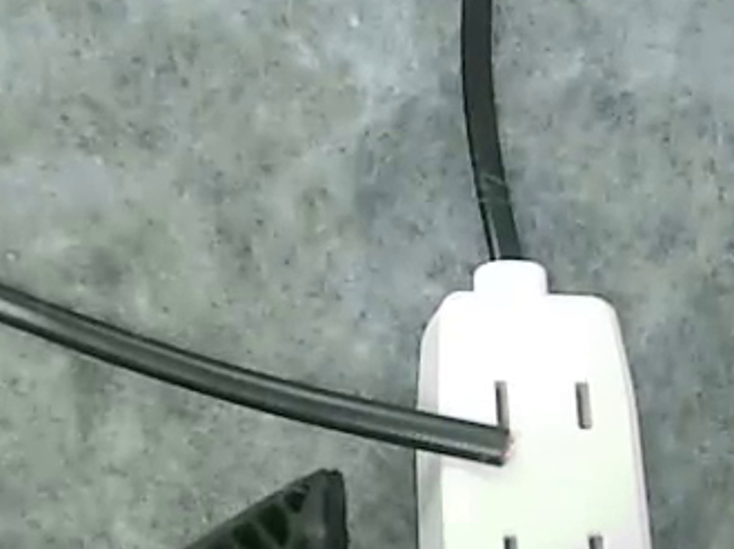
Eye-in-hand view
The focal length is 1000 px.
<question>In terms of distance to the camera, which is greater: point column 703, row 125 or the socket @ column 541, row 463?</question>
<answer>It would be point column 703, row 125.</answer>
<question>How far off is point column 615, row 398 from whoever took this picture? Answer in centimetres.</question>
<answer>I'd estimate 14.1 cm.</answer>
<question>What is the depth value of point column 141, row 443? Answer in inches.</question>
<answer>That's 5.9 in.</answer>
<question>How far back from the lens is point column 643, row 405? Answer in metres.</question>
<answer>Approximately 0.161 m.</answer>
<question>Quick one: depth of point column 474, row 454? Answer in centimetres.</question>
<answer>Depth: 13.4 cm.</answer>
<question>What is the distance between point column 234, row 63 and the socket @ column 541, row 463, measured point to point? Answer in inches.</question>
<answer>3.2 in or so.</answer>
